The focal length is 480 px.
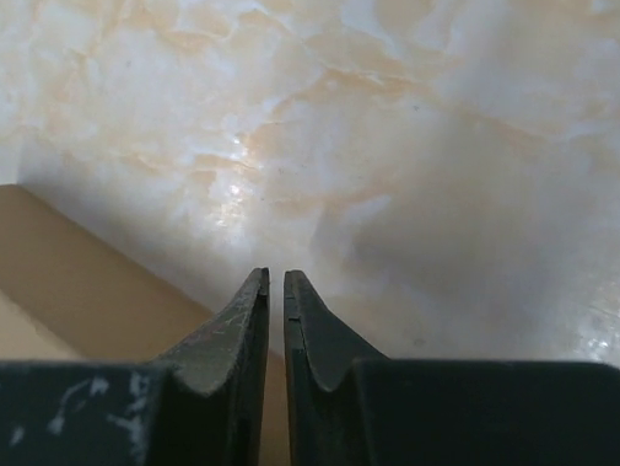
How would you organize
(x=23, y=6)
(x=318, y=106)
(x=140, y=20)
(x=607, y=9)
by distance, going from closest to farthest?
(x=607, y=9)
(x=318, y=106)
(x=140, y=20)
(x=23, y=6)

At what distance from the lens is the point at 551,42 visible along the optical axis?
13.7 cm

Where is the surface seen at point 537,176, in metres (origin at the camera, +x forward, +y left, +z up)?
(0.144, -0.067, 0.017)

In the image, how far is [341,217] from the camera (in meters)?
0.168

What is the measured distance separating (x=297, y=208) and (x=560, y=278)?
0.086 meters

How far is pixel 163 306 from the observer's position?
0.186m

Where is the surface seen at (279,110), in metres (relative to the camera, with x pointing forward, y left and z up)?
(0.171, 0.011, 0.044)

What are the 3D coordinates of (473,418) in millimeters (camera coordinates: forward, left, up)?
(32, -11, -12)

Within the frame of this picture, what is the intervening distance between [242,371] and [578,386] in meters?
0.054

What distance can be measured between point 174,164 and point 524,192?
128 mm

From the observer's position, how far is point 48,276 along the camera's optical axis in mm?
170

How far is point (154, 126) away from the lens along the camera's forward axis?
0.192m

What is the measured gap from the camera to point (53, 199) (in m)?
0.220

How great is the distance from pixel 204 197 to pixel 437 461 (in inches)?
6.61

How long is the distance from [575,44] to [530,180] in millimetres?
39

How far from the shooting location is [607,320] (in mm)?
144

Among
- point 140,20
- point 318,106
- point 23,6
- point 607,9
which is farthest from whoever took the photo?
point 23,6

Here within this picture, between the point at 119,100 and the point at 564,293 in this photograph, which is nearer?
the point at 564,293

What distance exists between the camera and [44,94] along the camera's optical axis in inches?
8.36

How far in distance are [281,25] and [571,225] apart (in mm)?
113

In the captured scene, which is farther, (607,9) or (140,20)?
(140,20)

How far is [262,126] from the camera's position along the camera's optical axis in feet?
0.572

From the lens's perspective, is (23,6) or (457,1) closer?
(457,1)
